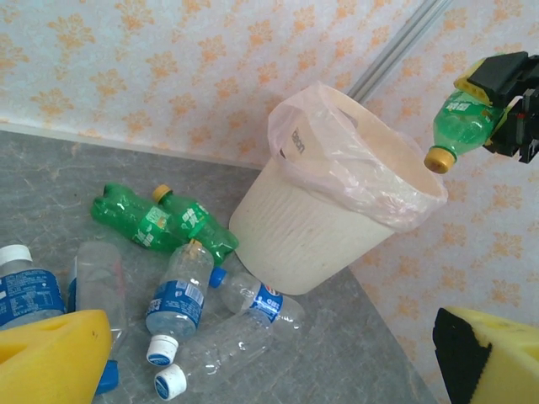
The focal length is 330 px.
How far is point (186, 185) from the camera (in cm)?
65.2
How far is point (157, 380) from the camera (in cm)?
35.1
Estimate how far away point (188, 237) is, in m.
0.507
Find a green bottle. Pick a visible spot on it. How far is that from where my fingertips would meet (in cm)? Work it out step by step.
Where the fingertips would meet: at (269, 325), depth ≈ 9.4 cm
Green bottle: at (199, 226), depth ≈ 51.7 cm
Forward = object depth - fingertip depth = 51.7 - 9.4 = 42.3 cm
Right of the fingertips ≈ -10.4 cm
Down from the fingertips ≈ 0.3 cm
Total distance = sqrt(forward^2 + right^2 + down^2) = sqrt(42.3^2 + (-10.4)^2 + 0.3^2) = 43.6 cm
